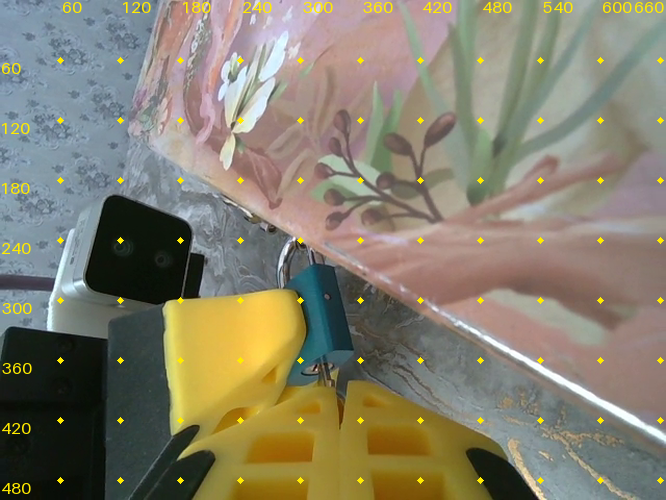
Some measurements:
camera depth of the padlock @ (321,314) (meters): 0.100
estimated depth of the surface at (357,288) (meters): 0.182
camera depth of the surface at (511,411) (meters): 0.122
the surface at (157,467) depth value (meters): 0.093
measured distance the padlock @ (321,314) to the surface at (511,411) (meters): 0.070
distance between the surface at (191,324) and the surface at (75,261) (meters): 0.085
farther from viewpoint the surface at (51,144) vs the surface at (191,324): surface at (51,144)
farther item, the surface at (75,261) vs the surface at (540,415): surface at (75,261)
